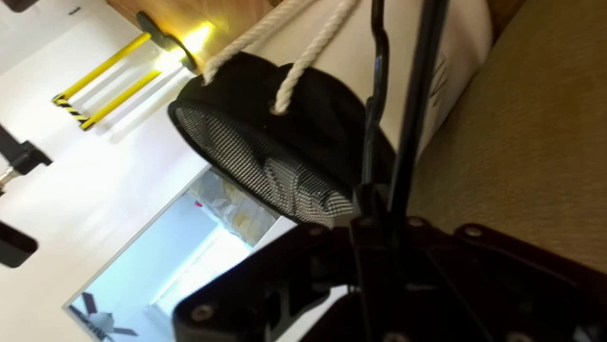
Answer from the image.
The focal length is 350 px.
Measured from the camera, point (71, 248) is 3.06 m away.
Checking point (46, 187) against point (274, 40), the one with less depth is point (274, 40).
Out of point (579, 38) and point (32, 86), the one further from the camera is point (32, 86).
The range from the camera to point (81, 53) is 3.00 m.
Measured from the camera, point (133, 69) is 3.16 m away.
